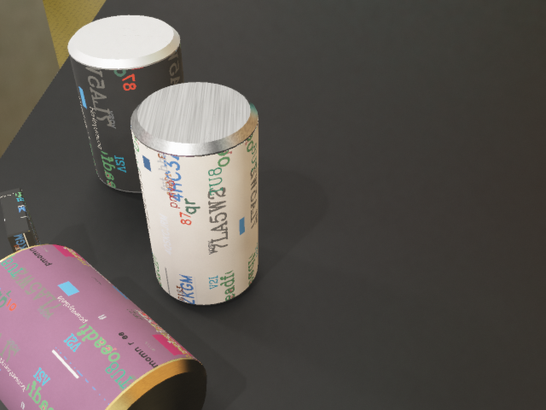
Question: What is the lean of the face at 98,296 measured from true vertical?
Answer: 61°

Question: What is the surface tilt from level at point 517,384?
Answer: 0°

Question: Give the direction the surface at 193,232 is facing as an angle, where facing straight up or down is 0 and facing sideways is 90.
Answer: 90°

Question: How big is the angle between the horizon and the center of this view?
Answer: 42°

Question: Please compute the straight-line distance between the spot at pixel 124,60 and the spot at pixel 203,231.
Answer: 5.1 inches

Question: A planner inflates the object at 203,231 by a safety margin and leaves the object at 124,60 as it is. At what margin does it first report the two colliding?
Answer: 2.1 inches

